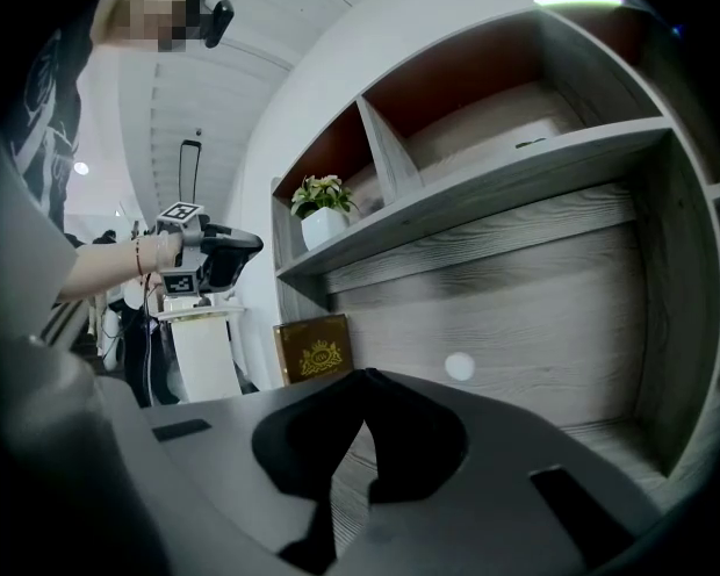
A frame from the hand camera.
closest to cam between point (444, 400) and point (301, 288)?
Answer:
point (444, 400)
Point (348, 134) or point (523, 278), farther from camera?
Answer:
point (348, 134)
I wonder if point (301, 164) is further away from the camera than point (438, 126). Yes or no?
Answer:
yes
What's the distance from my viewpoint to point (229, 348)? Report lengths in mm.
Answer:
764
